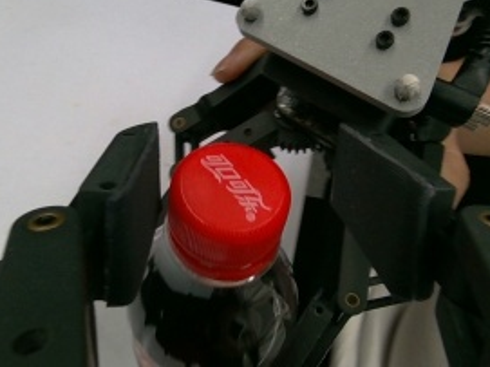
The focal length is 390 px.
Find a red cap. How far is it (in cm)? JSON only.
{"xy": [228, 190], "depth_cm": 9.7}
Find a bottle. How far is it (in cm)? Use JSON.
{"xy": [212, 308], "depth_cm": 11.7}
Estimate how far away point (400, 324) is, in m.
0.29
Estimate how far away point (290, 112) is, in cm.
15.4
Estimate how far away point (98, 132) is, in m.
0.36
